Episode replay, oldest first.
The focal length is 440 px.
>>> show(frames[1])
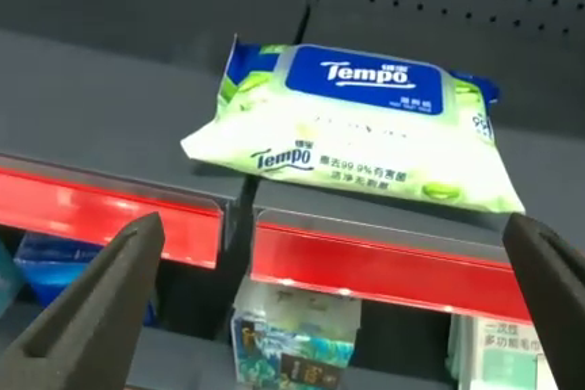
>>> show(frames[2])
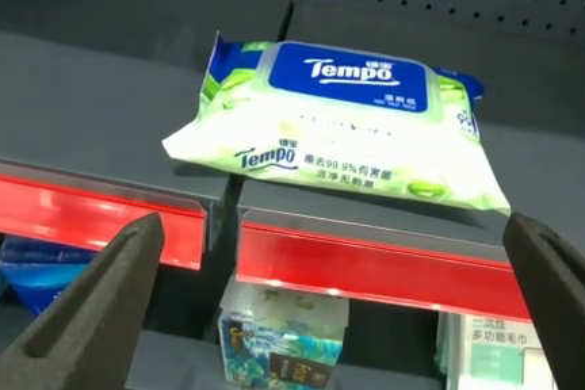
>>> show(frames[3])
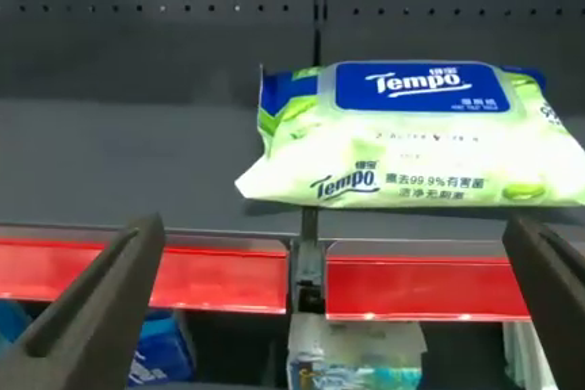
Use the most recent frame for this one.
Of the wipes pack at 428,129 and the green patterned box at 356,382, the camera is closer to the wipes pack.
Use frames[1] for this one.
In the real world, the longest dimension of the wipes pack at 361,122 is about 179 millimeters.
